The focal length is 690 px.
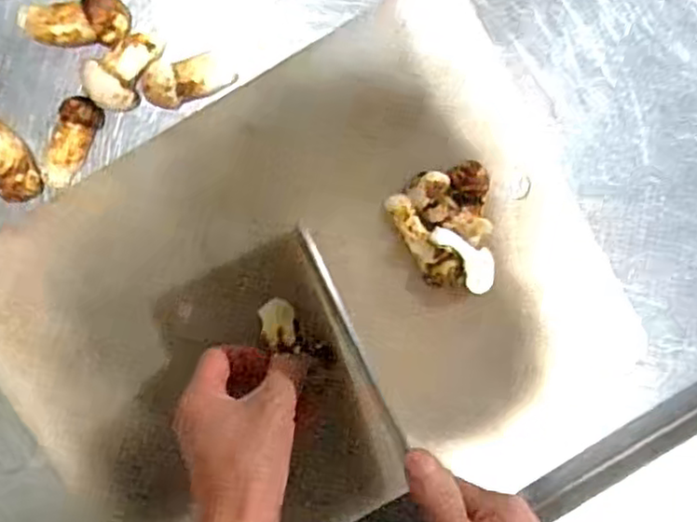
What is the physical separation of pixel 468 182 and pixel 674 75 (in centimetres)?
15.8

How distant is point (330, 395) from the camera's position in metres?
0.46

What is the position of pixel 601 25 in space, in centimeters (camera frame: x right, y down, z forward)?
(16.4, -15.2, 45.4)

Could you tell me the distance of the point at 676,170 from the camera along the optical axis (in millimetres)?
469

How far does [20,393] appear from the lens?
0.45 m

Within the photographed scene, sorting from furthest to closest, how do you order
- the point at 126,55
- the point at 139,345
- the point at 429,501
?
the point at 139,345, the point at 126,55, the point at 429,501

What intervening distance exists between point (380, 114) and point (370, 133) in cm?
1.3

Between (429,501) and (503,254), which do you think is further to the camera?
(503,254)

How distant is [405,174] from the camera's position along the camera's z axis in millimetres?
444

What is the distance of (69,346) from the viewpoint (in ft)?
1.48

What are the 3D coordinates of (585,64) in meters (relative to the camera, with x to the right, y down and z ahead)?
(0.155, -0.128, 0.457)

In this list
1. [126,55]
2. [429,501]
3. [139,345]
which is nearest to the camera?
[429,501]

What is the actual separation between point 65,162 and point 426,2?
24.5 cm

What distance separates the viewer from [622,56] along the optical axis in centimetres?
45.8

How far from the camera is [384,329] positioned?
463mm

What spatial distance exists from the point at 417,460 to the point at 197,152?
230 millimetres

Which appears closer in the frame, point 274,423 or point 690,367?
point 274,423

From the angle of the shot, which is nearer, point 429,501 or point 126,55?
point 429,501

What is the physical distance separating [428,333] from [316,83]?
17.7 centimetres

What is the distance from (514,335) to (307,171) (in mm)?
172

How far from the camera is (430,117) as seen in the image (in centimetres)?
43.9

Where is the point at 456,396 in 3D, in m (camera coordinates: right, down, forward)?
(0.072, 0.091, 0.463)

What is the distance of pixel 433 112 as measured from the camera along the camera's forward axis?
439 mm
